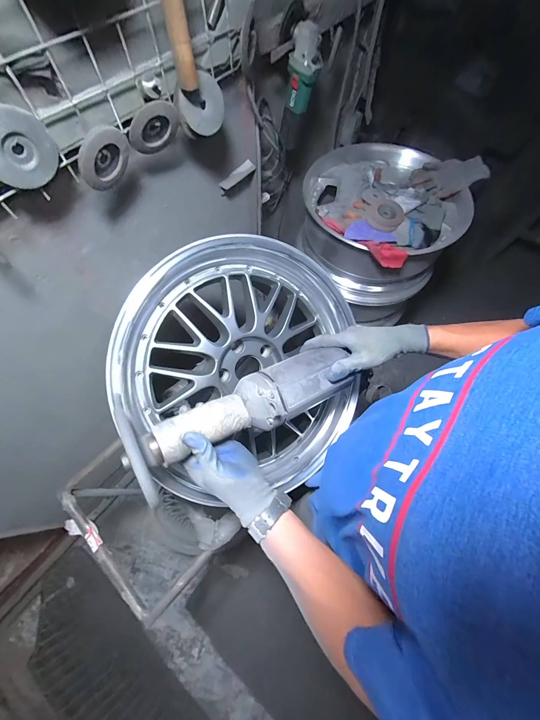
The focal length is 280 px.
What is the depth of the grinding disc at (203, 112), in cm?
52.8
